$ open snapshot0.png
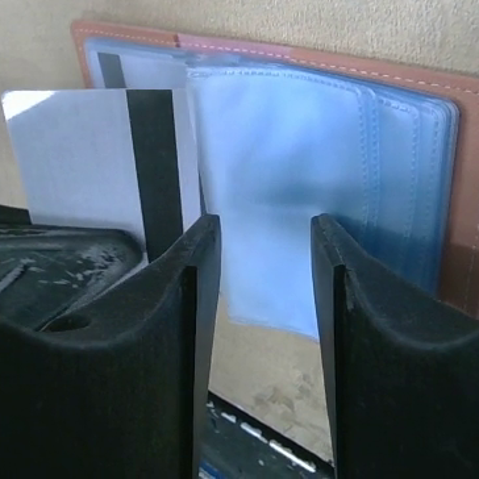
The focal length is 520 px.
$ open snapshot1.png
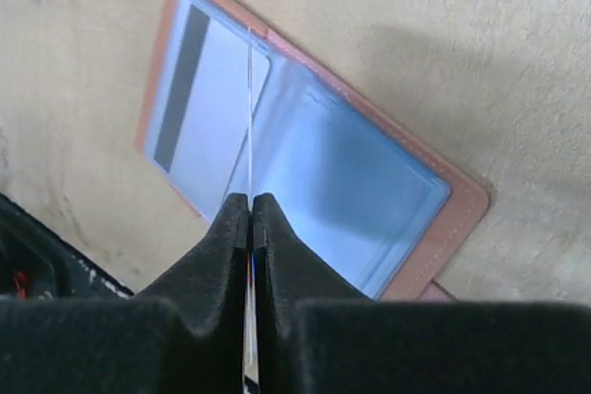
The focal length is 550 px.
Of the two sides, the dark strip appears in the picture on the left.
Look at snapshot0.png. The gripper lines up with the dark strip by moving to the left.
